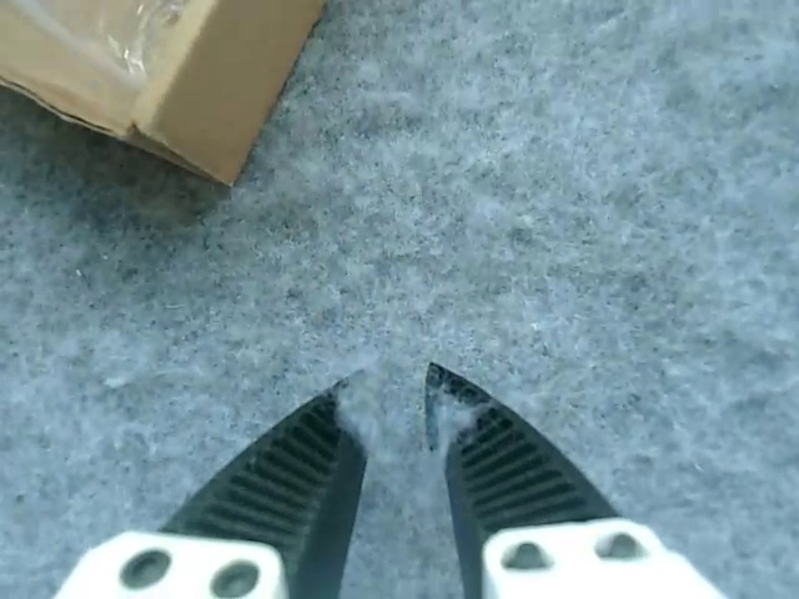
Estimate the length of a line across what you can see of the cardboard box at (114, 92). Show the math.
Real span ≈ 5.6 cm
Endpoints: (20, 92), (280, 92)
Span in pixels = 280 - 20 = 260 px
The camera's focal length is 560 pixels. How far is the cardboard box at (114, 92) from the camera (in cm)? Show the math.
Depth = focal length · real span / span in pixels = 560 · 5.6 / 260 = 12.1 cm
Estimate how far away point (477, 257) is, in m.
0.14
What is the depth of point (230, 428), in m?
0.14
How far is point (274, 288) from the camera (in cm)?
14.2
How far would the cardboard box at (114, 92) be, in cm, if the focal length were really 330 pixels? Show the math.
Depth = focal length · real span / span in pixels = 330 · 5.6 / 260 = 7.1 cm
